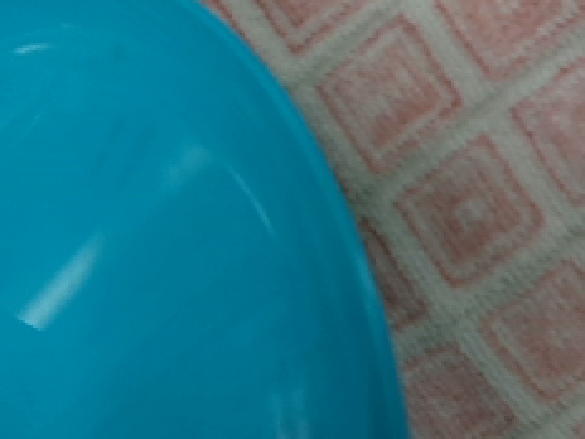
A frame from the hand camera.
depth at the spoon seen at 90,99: not found
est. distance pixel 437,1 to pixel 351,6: 13 mm
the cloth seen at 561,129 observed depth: 111 mm
